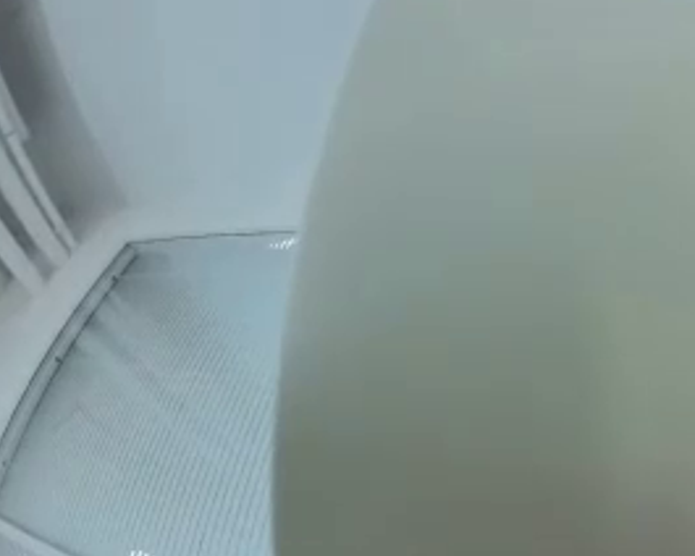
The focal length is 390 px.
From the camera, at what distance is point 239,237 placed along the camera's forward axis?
5.086ft

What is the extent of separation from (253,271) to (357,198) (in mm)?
1341

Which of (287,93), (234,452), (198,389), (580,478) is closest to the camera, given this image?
(580,478)

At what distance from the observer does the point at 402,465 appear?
0.166 feet

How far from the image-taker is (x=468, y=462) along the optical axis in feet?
0.154

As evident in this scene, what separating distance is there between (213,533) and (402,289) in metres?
0.927

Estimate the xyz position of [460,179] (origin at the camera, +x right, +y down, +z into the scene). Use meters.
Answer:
(0.015, -0.015, 0.058)

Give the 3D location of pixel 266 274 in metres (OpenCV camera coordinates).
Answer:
(-0.251, -0.014, 1.339)

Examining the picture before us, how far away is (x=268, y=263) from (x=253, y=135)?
401 millimetres

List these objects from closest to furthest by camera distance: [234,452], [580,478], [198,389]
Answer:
1. [580,478]
2. [234,452]
3. [198,389]

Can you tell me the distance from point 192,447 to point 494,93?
1053 mm

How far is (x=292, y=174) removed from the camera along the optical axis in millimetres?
1372

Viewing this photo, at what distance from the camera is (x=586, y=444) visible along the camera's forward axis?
1.58 inches

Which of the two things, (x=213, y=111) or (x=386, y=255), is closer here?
(x=386, y=255)

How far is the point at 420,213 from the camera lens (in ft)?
0.192

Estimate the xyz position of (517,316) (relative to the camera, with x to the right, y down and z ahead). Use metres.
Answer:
(0.022, 0.004, 0.049)

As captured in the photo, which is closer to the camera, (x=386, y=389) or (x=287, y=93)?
(x=386, y=389)

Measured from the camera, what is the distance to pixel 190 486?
2.859 feet

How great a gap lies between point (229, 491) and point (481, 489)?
931 millimetres

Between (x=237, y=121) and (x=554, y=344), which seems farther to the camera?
(x=237, y=121)

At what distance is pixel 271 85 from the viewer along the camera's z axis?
4.105ft

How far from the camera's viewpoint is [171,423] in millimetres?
1020

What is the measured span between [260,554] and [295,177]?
1062 mm
